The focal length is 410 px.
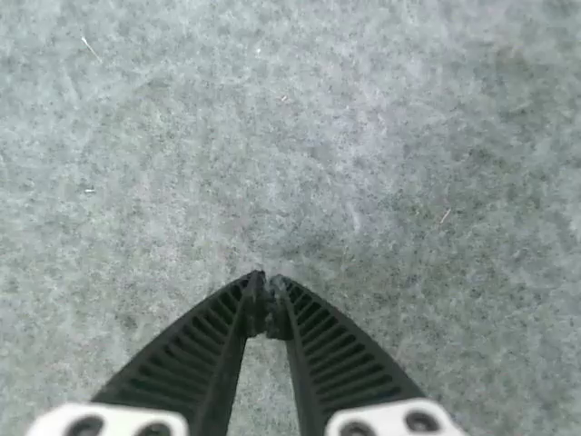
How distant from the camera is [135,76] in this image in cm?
15.0

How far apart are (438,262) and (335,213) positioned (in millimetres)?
37

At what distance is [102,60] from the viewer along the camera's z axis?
152 millimetres

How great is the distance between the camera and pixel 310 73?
14.6 cm

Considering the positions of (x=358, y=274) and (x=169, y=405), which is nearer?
(x=169, y=405)

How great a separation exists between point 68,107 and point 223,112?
0.189 ft

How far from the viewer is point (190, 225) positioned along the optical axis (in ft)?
0.464

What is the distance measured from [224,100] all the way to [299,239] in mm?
57

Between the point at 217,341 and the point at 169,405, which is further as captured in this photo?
the point at 217,341

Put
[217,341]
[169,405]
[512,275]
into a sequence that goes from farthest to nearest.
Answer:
[512,275] → [217,341] → [169,405]

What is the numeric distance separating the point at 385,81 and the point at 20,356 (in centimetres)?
15.8

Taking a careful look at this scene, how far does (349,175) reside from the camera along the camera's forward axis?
140 mm

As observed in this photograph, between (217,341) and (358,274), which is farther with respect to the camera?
(358,274)

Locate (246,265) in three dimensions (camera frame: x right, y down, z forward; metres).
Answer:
(-0.018, 0.016, 0.138)

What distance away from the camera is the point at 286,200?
140mm

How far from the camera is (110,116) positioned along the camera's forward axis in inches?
5.86

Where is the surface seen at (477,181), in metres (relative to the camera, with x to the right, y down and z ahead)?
(0.059, -0.013, 0.137)

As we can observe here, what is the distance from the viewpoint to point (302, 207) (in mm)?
139

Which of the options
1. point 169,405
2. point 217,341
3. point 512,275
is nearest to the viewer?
point 169,405

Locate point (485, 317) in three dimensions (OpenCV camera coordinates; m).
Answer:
(0.059, 0.031, 0.130)

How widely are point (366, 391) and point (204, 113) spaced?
107mm

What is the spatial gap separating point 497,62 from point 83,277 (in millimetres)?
161

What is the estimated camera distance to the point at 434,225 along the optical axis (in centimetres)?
13.5
